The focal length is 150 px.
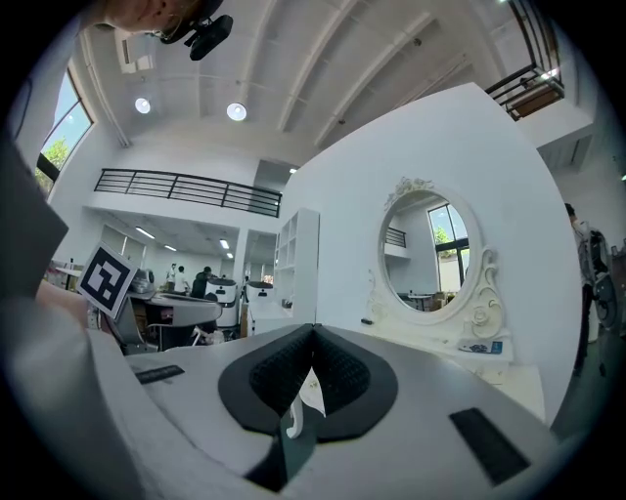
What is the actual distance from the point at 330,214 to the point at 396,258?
85.6cm

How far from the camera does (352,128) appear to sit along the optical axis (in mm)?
4056

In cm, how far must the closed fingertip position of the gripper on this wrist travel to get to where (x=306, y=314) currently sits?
139.6

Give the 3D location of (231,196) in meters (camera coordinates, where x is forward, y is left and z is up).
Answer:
(3.573, 2.204, 1.420)

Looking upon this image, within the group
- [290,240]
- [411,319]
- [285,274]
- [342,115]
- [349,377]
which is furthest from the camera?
[342,115]

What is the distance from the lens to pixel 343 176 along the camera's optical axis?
1291mm

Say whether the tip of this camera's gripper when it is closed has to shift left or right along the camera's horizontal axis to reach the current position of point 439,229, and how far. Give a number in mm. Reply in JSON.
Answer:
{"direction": "right", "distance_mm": 571}

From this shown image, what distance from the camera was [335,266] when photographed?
122.4cm

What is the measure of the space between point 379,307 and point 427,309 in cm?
25.6

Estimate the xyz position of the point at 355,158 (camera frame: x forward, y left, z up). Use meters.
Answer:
(1.153, -0.377, 0.799)

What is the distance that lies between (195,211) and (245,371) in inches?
167.80

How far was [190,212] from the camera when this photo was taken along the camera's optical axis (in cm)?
296.7

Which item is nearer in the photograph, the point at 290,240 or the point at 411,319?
the point at 411,319

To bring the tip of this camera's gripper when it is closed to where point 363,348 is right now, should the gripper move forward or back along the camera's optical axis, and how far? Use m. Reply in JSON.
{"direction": "back", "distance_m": 0.031}

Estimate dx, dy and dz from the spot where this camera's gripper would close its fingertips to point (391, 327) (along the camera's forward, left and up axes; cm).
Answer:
(52.8, -40.2, -34.1)

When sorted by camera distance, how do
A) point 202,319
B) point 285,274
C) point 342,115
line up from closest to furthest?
point 202,319 → point 285,274 → point 342,115

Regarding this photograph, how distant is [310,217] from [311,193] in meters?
0.597

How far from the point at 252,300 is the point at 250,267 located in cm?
308.0

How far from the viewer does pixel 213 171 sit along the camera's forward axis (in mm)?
3543

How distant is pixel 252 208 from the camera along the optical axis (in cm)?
383.8

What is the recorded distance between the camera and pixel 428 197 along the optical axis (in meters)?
0.574

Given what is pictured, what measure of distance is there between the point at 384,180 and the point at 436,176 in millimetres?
342

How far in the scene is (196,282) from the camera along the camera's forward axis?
7.311ft

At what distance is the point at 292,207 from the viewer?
2.709m

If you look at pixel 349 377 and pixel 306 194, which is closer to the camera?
pixel 349 377

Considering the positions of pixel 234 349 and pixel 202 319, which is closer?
pixel 234 349

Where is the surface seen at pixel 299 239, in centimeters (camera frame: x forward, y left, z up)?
(150.1, 13.3, 9.6)
